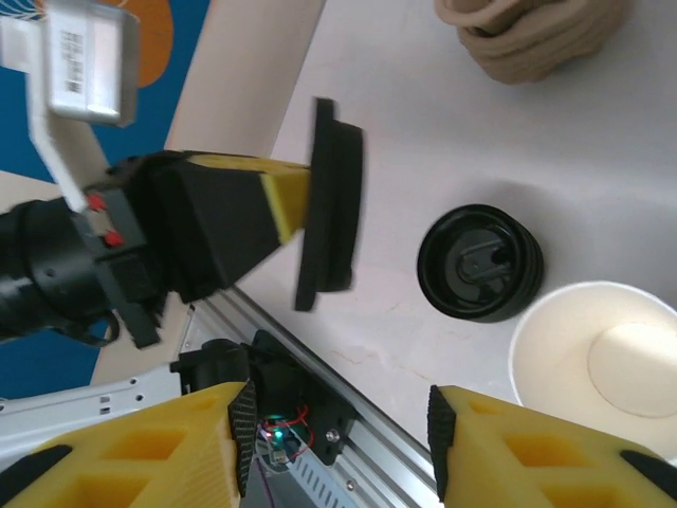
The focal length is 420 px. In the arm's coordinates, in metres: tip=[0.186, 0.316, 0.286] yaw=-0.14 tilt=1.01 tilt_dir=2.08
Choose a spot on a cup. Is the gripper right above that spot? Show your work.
Cup: at (593, 348)
Going straight down, the gripper lands at: (615, 382)
Offset right in the image ≈ -0.010 m
Offset up in the image ≈ 0.023 m
Image right, in the arm's axes = (cos(yaw), sin(yaw)) = (cos(-0.14), sin(-0.14)) = (0.990, -0.140)
Image up, in the arm's axes = (-sin(yaw), cos(yaw)) = (0.140, 0.990)
Move = offset right * image right + offset up * image up = -0.010 * (0.990, -0.140) + 0.023 * (0.140, 0.990) = (-0.007, 0.024) m
Goal = tip + move = (0.186, 0.316) + (-0.007, 0.024) = (0.179, 0.340) m
Length of the move = sqrt((-0.007)^2 + 0.024^2) = 0.025 m
Lined up (within 0.02 m)? 0.025 >= 0.02, so no
